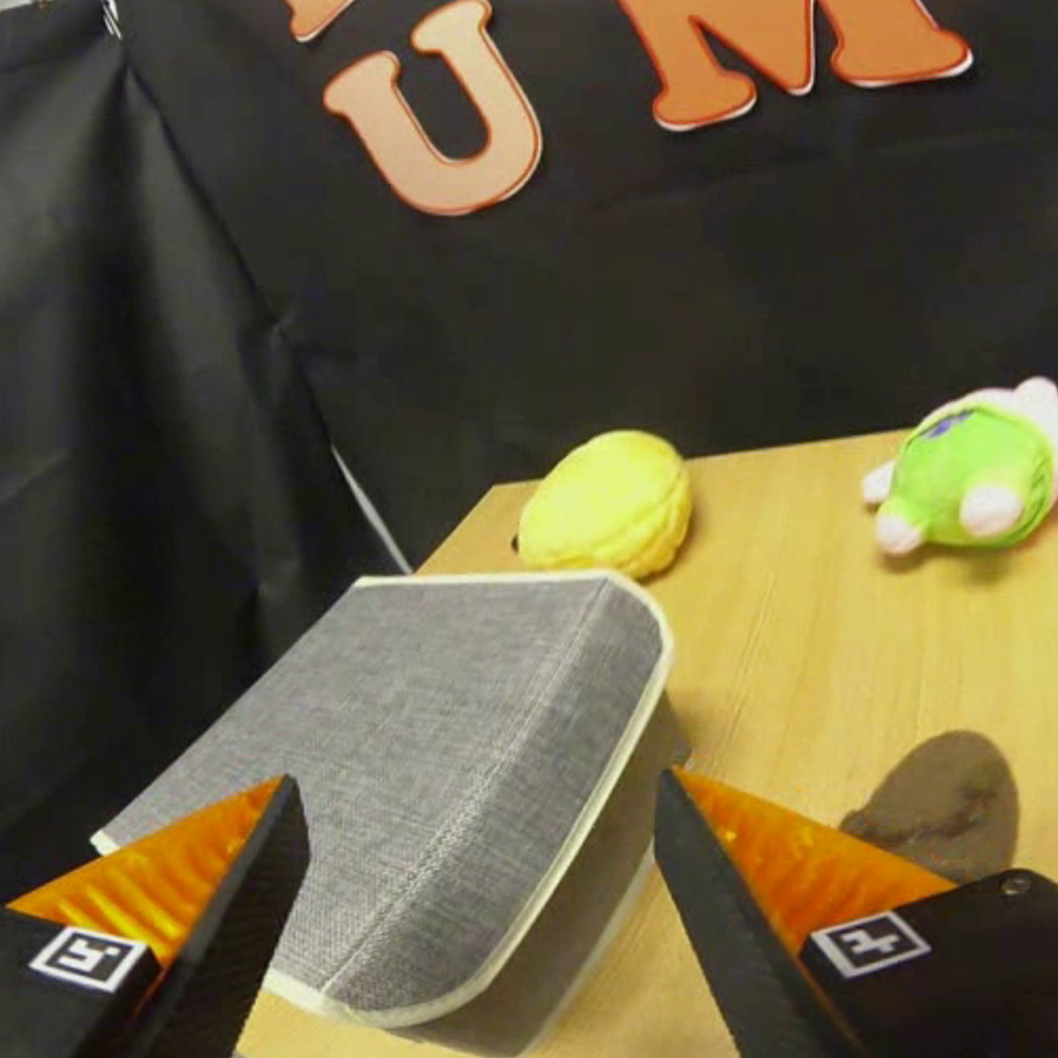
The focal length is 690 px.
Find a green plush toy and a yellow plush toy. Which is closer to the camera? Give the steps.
Green plush toy: pixel (976, 476), depth ≈ 34.7 cm
Yellow plush toy: pixel (607, 505), depth ≈ 55.5 cm
Comparison: 34.7 < 55.5
Closer to the camera: green plush toy
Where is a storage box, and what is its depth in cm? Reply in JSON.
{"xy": [419, 767], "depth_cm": 24.8}
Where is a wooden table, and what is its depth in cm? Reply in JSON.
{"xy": [902, 662], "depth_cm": 36.2}
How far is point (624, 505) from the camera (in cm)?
55.1
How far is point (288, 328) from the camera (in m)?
1.029
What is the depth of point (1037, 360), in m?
0.527
